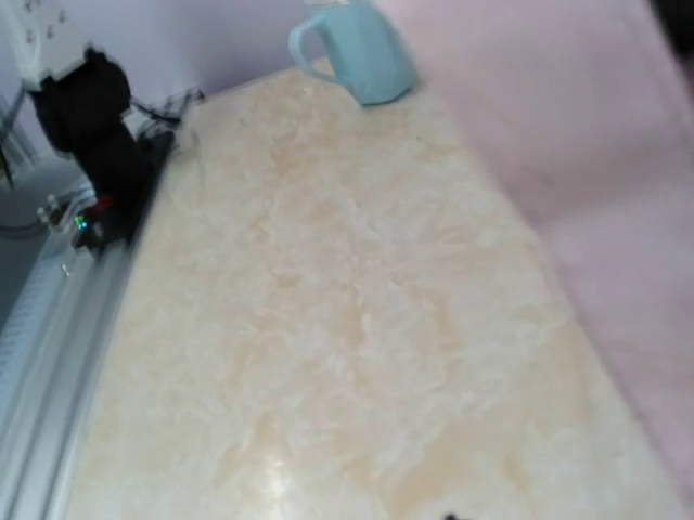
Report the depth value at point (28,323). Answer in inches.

17.6 inches

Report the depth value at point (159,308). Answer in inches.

15.8 inches

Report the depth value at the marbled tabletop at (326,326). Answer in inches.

13.2 inches

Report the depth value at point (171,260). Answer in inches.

17.4 inches

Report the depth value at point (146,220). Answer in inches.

19.9 inches

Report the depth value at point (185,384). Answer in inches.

13.3 inches

